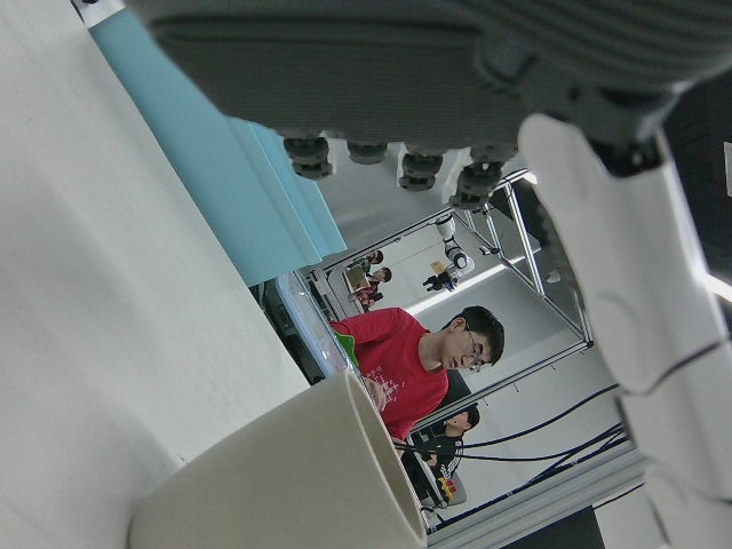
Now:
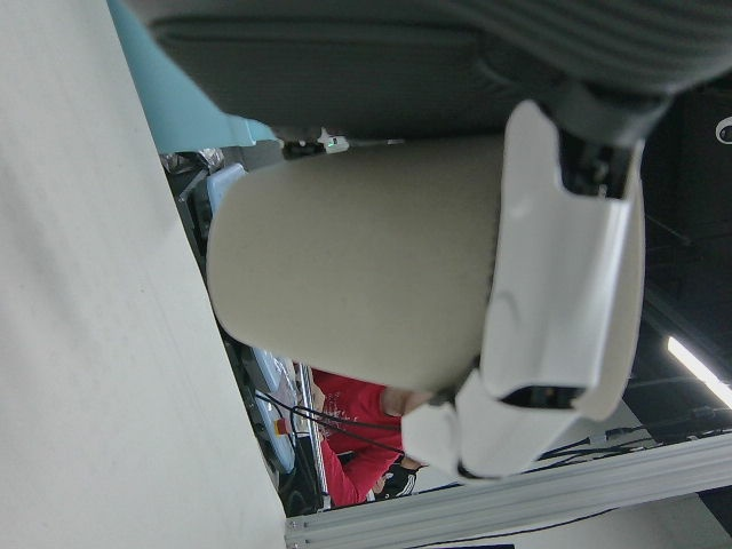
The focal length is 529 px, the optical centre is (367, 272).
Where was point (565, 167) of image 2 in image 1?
on the gripper
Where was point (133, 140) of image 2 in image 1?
[243, 301]
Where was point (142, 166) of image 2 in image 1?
[254, 318]
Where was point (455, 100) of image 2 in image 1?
on the gripper
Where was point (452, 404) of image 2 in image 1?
on the gripper
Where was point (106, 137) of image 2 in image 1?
[236, 316]
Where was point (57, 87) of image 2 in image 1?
[210, 305]
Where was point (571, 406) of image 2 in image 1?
on the gripper
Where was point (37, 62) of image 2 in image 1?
[198, 297]
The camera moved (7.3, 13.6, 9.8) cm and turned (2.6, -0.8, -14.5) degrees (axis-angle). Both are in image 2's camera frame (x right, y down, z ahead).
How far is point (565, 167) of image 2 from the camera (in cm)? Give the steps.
Same point in image 1: it moves with the camera, so can't triangulate
Estimated depth ≈ 7.5 cm
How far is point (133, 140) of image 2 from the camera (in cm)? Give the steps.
Same point in image 1: (243, 301)
Lens distortion: small
Corrected for the turn = (243, 301) rotated by (-2.6, 0.8, 14.5) degrees = (244, 294)
Parallax in y = 294 − 140 = 154 px
Pixels from centre = 294 − 272 = 22 px
Depth = (focal length × move down − pixels from centre × move ahead) ÷ parallax = (529 × 13.6 − 22 × 9.8) ÷ 154 = (7194.4 − 215.6) ÷ 154 = 6978.8 ÷ 154 = 45.3 cm
